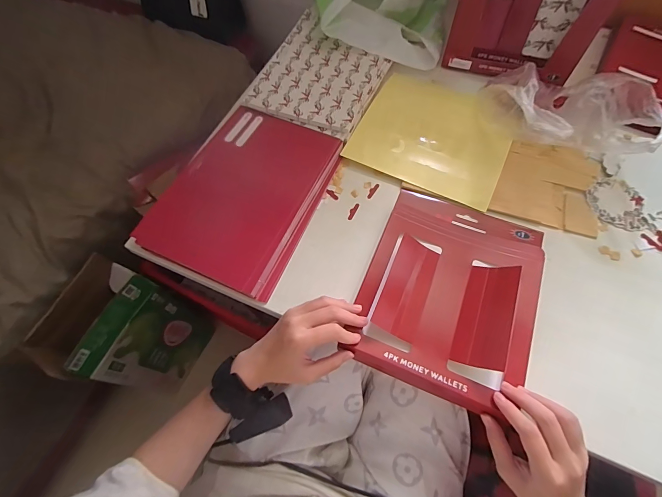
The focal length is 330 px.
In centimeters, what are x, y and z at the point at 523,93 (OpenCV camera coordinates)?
(23.5, -18.9, 40.3)

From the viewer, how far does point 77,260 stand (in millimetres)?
595

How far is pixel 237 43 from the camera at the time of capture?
2.980ft

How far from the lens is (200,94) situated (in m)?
0.743

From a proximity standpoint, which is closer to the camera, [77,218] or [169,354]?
[77,218]

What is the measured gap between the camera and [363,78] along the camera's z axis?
1.728 feet

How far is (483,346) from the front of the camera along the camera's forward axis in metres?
0.358

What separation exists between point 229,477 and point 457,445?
0.964 ft

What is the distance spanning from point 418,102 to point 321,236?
0.292 meters

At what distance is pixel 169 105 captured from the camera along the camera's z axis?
71.7cm

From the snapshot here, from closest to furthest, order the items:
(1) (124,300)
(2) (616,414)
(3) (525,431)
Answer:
(3) (525,431)
(2) (616,414)
(1) (124,300)

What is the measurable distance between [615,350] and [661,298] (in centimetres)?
8.5

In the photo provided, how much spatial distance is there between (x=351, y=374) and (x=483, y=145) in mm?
380

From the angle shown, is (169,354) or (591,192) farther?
(169,354)

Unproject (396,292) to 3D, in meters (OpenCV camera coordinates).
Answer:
(0.079, 0.053, 0.400)

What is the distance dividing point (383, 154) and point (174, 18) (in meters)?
0.766

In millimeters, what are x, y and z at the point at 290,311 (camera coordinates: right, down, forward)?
(-45, 71, 373)

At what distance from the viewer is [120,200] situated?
2.079 ft

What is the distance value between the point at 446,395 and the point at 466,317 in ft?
0.294

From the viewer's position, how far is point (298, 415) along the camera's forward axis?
42.0cm

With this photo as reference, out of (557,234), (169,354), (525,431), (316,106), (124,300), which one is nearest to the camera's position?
(525,431)

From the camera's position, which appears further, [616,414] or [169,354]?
[169,354]

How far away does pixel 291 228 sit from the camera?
432mm
